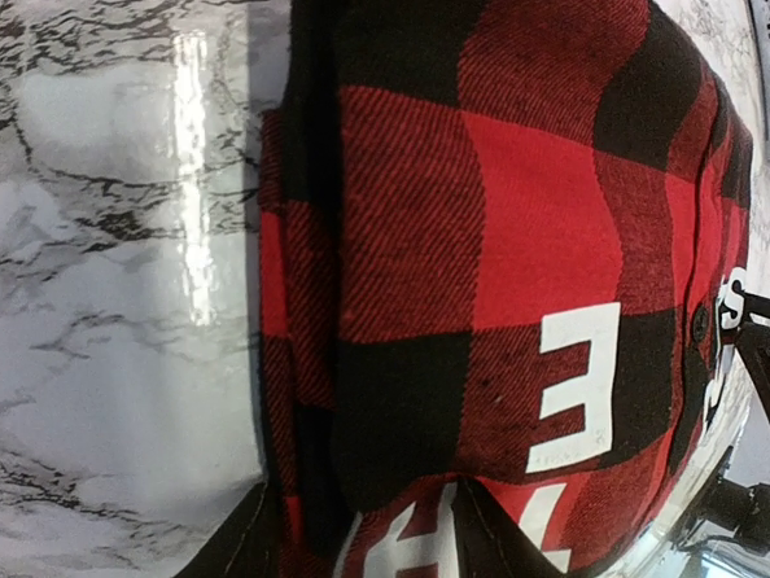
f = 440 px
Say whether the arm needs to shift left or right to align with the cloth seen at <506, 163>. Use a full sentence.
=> To line up with the cloth seen at <506, 163>, the gripper must shift right.
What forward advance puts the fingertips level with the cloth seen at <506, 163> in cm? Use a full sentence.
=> Only counting the approach direction, the cloth seen at <506, 163> is forward of the fingertip plane by 2.3 cm.
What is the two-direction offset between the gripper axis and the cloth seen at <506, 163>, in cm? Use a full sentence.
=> The sideways and vertical offset from the gripper's axis to the cloth seen at <506, 163> is 2.8 cm to the right and 7.3 cm up.
